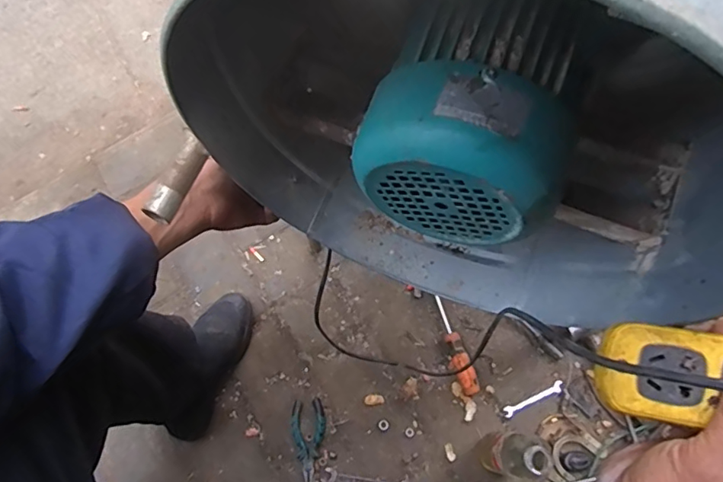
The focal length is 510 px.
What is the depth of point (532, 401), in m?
0.88
